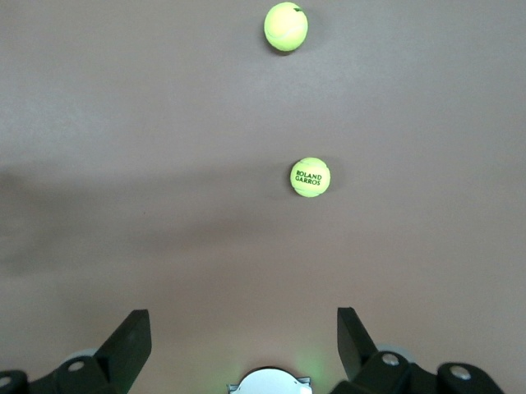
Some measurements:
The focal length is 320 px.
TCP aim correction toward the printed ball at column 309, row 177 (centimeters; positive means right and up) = (+8.8, +5.1)
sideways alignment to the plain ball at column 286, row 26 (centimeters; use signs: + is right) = +4.6
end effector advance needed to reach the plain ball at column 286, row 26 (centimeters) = 34.8
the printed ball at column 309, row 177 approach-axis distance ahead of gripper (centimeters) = 37.2
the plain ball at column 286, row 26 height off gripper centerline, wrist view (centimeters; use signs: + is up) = +28.1
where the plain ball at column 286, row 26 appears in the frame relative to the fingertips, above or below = above
